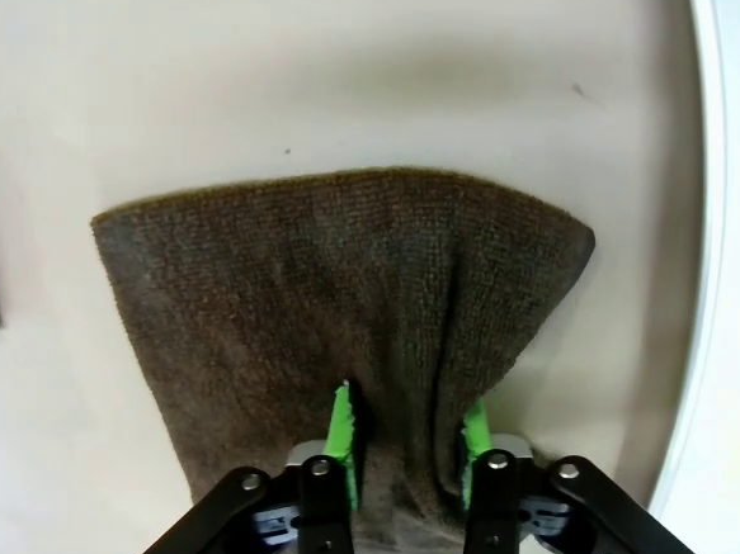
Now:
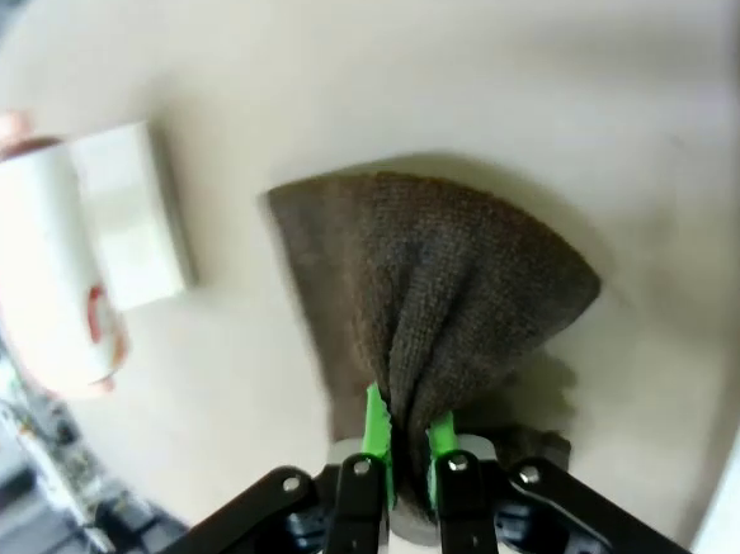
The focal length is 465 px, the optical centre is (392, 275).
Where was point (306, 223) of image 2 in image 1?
[126, 228]
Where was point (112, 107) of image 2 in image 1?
out of view
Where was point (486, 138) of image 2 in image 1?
[353, 97]
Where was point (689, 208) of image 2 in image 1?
[595, 163]
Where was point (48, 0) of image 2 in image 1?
out of view
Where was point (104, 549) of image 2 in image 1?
out of view
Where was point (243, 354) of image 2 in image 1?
[68, 408]
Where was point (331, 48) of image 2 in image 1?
[163, 5]
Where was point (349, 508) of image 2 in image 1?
on the gripper
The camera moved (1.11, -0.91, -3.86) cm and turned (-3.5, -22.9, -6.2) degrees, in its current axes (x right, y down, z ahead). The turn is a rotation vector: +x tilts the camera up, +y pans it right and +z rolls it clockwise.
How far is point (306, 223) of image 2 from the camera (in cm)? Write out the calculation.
In image 1: (126, 228)
Lens distortion: too large to triangulate
Depth by eye ≈ 20.0 cm
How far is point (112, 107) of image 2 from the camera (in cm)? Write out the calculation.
In image 1: out of view, so can't triangulate
Depth by eye ≈ 24.8 cm
